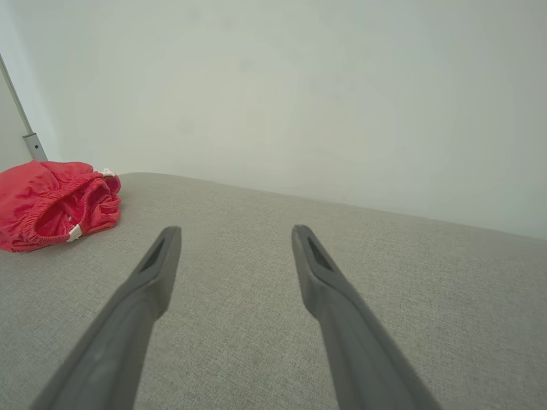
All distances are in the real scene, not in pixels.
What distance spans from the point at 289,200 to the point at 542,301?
0.932 ft

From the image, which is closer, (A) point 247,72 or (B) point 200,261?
(B) point 200,261

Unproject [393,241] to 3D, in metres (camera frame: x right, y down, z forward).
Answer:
(0.132, 0.040, 0.321)

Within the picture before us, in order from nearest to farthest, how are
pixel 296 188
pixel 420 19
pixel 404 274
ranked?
1. pixel 404 274
2. pixel 420 19
3. pixel 296 188

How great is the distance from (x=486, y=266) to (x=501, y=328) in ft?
0.266

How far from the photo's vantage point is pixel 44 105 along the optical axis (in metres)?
0.852

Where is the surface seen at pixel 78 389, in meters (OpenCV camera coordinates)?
(-0.037, 0.035, 0.049)

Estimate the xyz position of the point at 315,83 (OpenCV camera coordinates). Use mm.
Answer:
(73, -212, 493)

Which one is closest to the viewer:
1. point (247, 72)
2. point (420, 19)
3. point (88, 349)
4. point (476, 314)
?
point (88, 349)

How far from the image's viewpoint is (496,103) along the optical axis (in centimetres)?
40.7

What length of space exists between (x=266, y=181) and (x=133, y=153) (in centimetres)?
43.0

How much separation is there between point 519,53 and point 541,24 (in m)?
0.037

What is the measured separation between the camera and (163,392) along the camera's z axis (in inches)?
7.15

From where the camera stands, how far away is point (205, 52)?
55.1cm

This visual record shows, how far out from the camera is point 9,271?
29.3 centimetres

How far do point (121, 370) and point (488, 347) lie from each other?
9.70 inches

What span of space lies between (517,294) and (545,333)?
0.041 metres

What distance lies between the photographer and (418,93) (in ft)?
1.440

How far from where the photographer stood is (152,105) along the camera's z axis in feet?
2.184

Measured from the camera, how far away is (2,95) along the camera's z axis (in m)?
0.760

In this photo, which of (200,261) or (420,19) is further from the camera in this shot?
(420,19)

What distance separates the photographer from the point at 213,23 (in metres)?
0.519

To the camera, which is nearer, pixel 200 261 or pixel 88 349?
pixel 88 349
